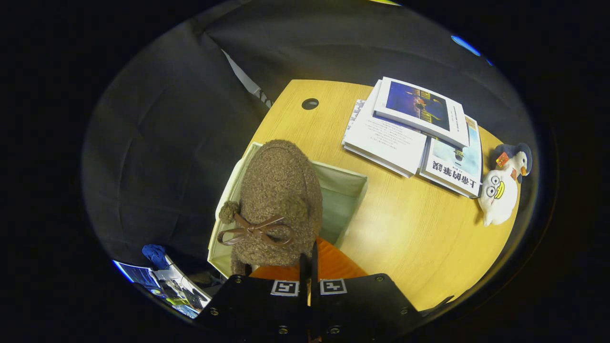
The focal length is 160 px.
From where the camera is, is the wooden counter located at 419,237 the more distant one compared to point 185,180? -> no
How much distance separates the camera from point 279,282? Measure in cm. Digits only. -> 6.5
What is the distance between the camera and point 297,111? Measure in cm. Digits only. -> 48.0
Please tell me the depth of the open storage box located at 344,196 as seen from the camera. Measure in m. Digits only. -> 0.356
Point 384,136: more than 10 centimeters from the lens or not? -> yes
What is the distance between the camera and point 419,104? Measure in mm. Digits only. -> 261
